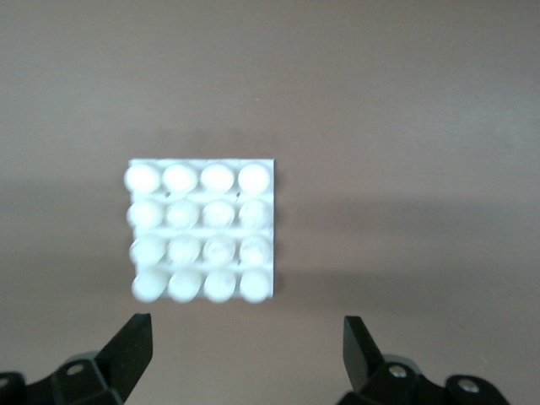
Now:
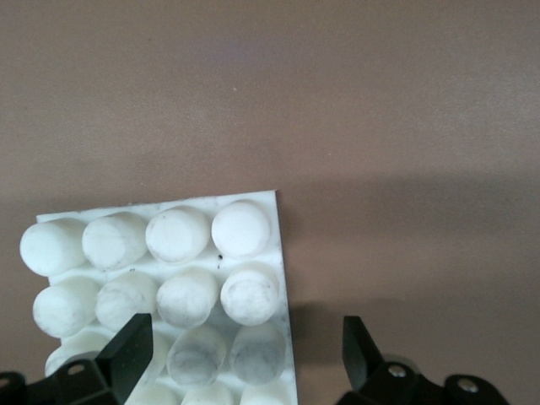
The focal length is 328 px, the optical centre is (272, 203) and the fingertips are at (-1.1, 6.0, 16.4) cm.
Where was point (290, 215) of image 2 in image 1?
[281, 175]
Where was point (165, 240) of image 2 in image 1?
[210, 180]
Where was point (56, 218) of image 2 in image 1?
[143, 162]
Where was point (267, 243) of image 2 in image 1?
[267, 188]
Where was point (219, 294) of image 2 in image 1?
[237, 213]
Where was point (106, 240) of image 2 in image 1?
[178, 176]
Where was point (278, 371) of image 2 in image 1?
[266, 260]
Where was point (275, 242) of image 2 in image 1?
[271, 188]
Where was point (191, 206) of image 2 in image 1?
[225, 163]
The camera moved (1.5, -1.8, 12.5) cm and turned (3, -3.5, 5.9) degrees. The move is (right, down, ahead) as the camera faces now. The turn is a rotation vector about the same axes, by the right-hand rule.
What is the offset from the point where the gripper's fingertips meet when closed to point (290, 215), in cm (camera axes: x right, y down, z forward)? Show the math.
Same point in image 1: (281, 175)
Lens distortion: small
Without the rotation = (281, 175) rotated by (-3, 3.5, -5.9) degrees = (299, 190)
Disparity in y = 190 − 215 = -25 px
Pixels from centre = 190 − 203 = -13 px
Depth = (focal length × move down − pixels from centre × move ahead) ÷ disparity = (328 × (-1.8) − (-13) × 12.5) ÷ (-25) = (-590.4 − (-162.5)) ÷ (-25) = -427.9 ÷ (-25) = 17.1 cm
Right of the camera = (x − centre x) × depth ÷ focal length = (290 − 272) × 17.1 ÷ 328 = 0.9 cm
Down from the camera = (y − centre y) × depth ÷ focal length = (215 − 203) × 17.1 ÷ 328 = 0.6 cm
From the fingertips = (right, down, depth) − fingertips = (0.9, 0.6, 17.1) − (-1.1, 6.0, 16.4) = (2.0, -5.4, 0.7) cm
Is that point where the fingertips would close? no
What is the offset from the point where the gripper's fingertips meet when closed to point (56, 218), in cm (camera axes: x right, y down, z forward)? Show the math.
Same point in image 1: (143, 162)
Lens distortion: small
Without the rotation = (143, 162) rotated by (-3, 3.5, -5.9) degrees = (164, 192)
Disparity in x = 164 − 56 = 108 px
Pixels from centre = 164 − 272 = -108 px
Depth = (focal length × move right − pixels from centre × move ahead) ÷ disparity = (328 × 1.5 − (-108) × 12.5) ÷ 108 = (492 − (-1350)) ÷ 108 = 1842 ÷ 108 = 17.1 cm
Right of the camera = (x − centre x) × depth ÷ focal length = (56 − 272) × 17.1 ÷ 328 = -11.3 cm
Down from the camera = (y − centre y) × depth ÷ focal length = (218 − 203) × 17.1 ÷ 328 = 0.8 cm
From the fingertips = (right, down, depth) − fingertips = (-11.3, 0.8, 17.1) − (-1.1, 6.0, 16.4) = (-10.2, -5.2, 0.7) cm
Is that point where the fingertips would close? no
